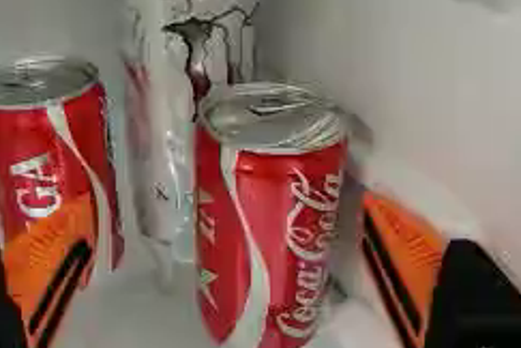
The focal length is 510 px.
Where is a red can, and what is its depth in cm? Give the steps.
Position in the image: (271, 140)
Endpoints: (196, 220), (335, 220)
Apparent span = 335 - 196 = 139 px
True span ≈ 5.2 cm
Distance from the camera = focal length · true span / apparent span = 510 · 5.2 / 139 = 19.1 cm
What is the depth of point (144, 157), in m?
0.242
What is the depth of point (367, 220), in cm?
18.5
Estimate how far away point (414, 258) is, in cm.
15.0
